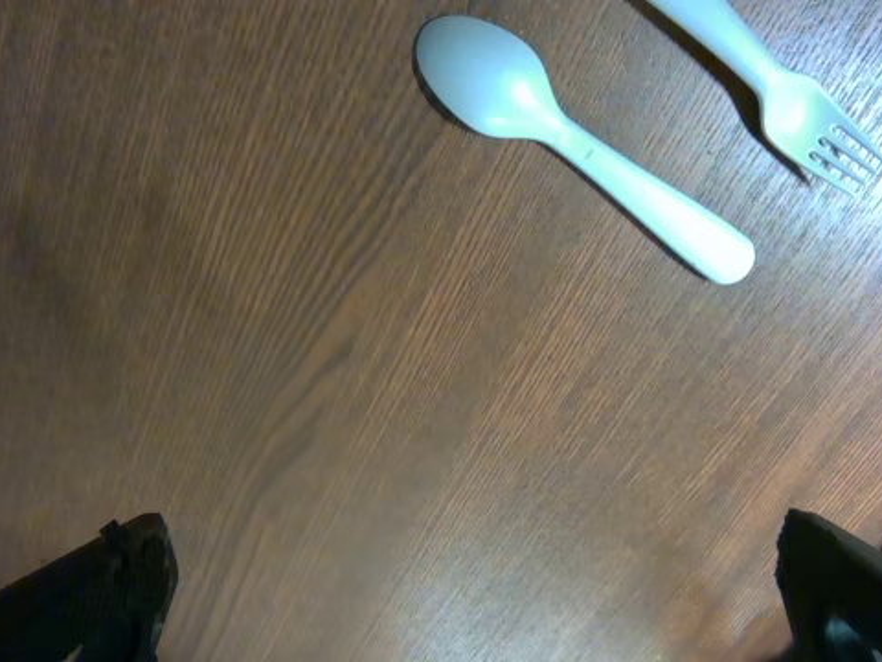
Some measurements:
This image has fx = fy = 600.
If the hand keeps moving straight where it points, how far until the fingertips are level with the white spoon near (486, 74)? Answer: 156 millimetres
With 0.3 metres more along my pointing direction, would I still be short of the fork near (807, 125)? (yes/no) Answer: No
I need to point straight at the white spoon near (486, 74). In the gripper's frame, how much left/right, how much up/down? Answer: Right: 8 millimetres; up: 66 millimetres
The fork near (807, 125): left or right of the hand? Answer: Right
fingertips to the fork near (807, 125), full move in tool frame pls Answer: Right: 131 millimetres; up: 48 millimetres; forward: 166 millimetres
